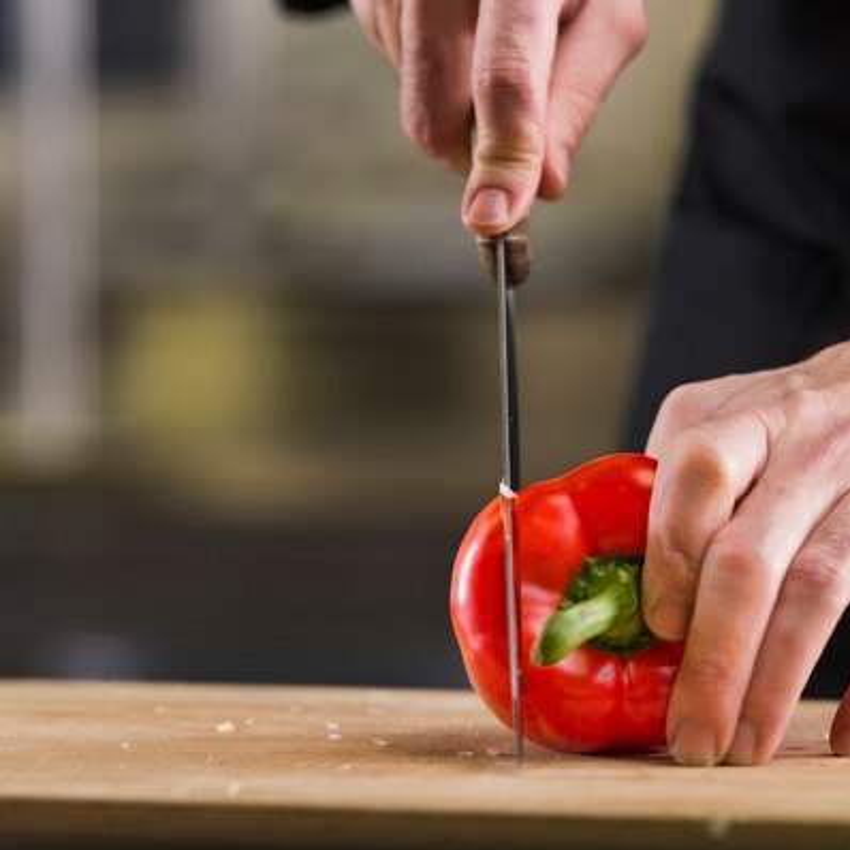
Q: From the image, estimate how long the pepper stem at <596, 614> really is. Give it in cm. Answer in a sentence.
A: Tip to tip, the pepper stem at <596, 614> measures about 3.6 cm.
